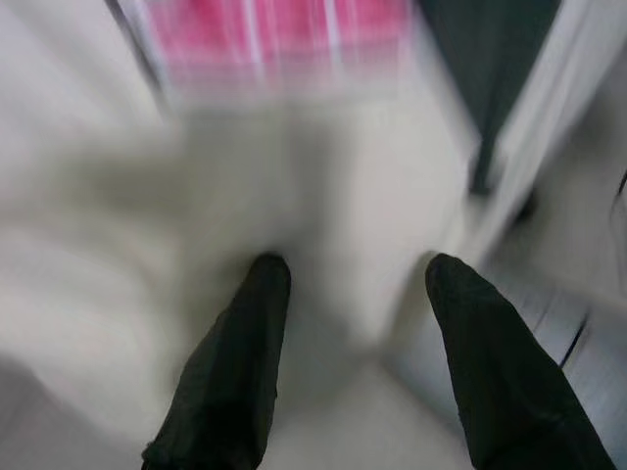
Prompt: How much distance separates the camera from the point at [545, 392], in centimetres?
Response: 6.3

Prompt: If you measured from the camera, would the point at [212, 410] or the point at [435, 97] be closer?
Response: point at [212, 410]

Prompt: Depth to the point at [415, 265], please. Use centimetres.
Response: 11.2

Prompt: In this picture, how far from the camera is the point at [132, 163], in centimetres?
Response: 8.6

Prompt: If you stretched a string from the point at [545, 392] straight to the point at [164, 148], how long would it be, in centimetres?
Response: 8.5

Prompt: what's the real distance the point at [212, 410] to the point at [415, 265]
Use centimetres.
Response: 7.0

